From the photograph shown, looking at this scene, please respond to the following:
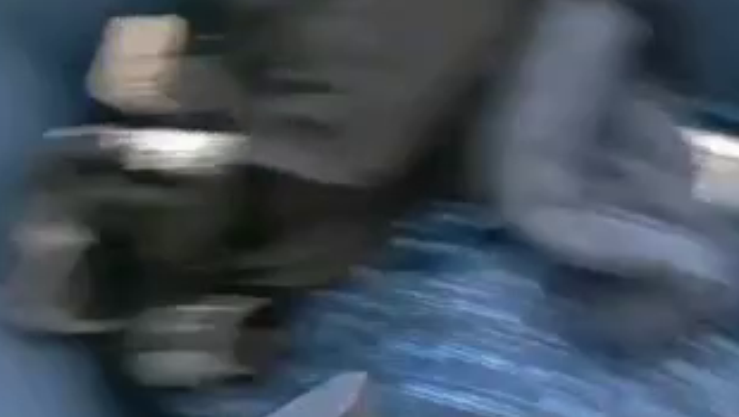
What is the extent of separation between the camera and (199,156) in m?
0.25

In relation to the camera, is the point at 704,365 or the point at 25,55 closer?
the point at 704,365

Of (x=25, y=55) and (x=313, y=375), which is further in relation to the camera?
(x=25, y=55)

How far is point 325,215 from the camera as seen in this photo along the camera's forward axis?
234 millimetres

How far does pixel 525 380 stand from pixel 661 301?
42mm

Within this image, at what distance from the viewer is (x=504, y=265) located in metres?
0.21

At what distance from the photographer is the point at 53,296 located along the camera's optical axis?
0.25 metres

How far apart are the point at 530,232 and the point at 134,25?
0.19 meters

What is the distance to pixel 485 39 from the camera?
235mm

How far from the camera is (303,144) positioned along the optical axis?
23.9 cm

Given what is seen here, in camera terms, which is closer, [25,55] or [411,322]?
[411,322]

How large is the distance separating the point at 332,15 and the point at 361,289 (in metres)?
0.09

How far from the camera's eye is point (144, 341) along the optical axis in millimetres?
255

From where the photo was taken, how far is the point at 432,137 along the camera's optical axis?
232mm

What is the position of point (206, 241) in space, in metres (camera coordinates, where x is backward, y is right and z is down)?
(-0.246, -0.048, 0.011)

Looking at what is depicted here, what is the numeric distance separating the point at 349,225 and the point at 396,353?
0.143ft

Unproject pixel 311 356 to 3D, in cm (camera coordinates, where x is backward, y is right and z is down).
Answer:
(-22.5, -1.6, 4.3)

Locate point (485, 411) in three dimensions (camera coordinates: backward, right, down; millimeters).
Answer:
(-195, 30, 52)

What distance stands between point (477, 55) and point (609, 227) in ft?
0.22

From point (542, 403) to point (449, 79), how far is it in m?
0.10

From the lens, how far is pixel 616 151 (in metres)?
0.22
